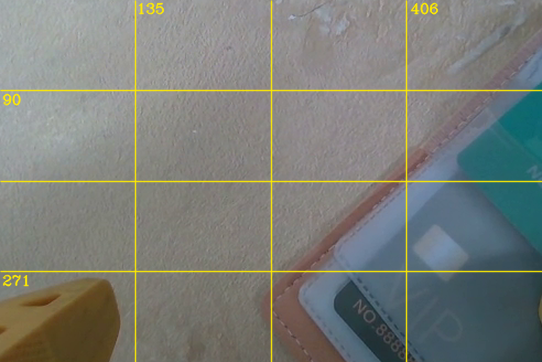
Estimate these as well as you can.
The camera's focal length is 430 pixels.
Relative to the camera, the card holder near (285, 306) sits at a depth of eleven centimetres.
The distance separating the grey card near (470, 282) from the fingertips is three centimetres.
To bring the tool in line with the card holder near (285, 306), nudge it left.
